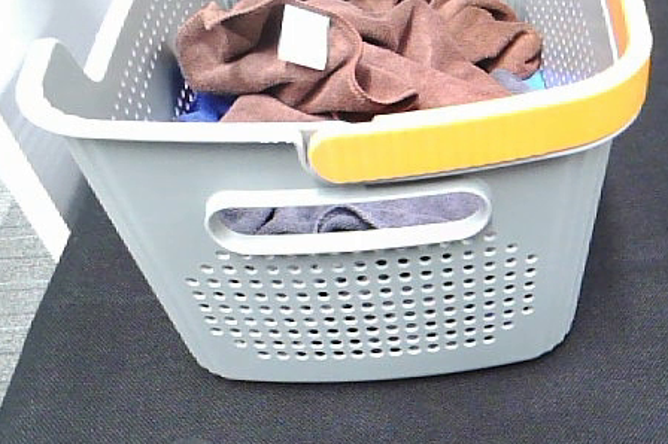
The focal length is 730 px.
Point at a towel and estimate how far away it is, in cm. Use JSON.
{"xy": [415, 40], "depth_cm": 50.6}
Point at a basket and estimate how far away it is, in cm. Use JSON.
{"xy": [477, 292], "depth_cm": 36.3}
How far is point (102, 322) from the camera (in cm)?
47.5
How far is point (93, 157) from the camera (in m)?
0.293
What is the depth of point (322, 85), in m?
0.430
